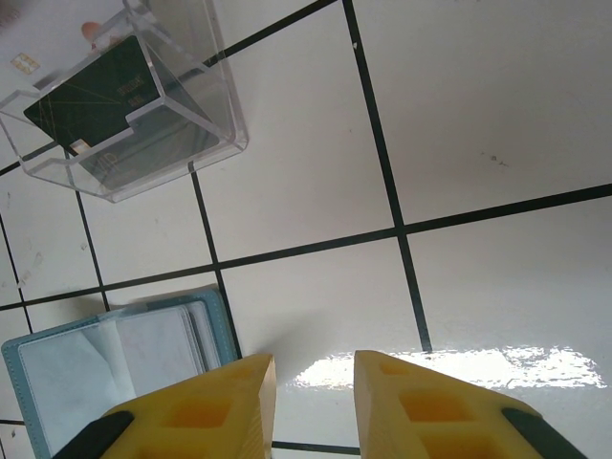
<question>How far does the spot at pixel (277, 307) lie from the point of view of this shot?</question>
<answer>7.4 in.</answer>
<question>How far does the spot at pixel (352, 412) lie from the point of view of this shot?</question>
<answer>7.0 in.</answer>
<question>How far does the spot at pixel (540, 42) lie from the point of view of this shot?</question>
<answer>5.0 in.</answer>
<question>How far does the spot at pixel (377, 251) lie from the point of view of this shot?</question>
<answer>6.4 in.</answer>
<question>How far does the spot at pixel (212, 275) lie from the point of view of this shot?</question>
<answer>8.0 in.</answer>
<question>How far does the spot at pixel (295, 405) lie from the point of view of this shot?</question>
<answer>7.5 in.</answer>
